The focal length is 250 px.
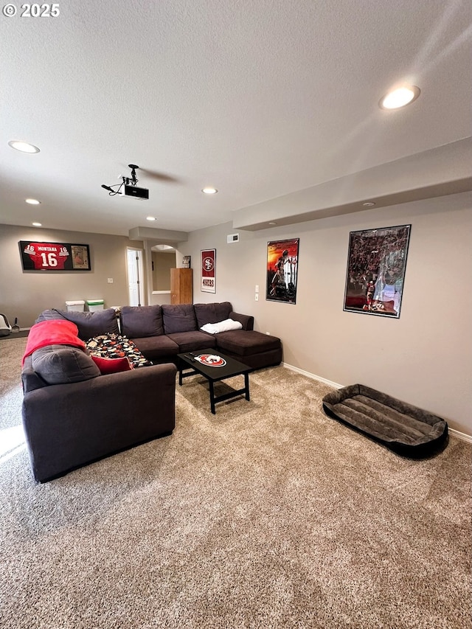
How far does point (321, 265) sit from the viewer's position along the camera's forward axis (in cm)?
326

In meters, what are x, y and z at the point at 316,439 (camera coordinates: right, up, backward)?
(0.72, -1.12, -2.22)

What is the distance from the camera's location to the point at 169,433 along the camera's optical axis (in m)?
2.24

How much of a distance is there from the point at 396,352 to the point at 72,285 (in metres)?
6.96

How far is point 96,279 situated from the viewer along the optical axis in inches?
259

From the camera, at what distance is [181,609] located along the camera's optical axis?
3.59ft

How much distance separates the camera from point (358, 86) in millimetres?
1292

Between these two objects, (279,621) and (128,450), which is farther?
(128,450)

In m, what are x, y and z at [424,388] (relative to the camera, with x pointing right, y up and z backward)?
(1.86, -0.73, -2.45)

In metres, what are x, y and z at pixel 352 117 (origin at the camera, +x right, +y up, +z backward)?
(0.73, 1.23, -1.55)

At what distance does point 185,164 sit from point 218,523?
9.09ft

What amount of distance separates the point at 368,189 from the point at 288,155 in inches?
33.0

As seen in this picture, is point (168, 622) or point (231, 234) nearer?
point (168, 622)

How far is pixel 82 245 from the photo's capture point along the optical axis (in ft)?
20.6

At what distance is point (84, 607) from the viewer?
1.09 metres

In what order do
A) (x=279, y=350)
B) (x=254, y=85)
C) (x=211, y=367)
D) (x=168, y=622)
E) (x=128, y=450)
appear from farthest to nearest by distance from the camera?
1. (x=279, y=350)
2. (x=211, y=367)
3. (x=128, y=450)
4. (x=254, y=85)
5. (x=168, y=622)

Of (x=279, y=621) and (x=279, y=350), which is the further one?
(x=279, y=350)

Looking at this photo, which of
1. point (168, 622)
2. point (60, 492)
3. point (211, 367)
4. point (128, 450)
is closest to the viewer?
point (168, 622)

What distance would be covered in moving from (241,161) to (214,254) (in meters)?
3.05

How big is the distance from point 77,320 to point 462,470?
178 inches

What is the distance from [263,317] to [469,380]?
266 centimetres

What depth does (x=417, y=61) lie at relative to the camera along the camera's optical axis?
113 centimetres

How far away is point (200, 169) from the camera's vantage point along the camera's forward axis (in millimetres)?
2412
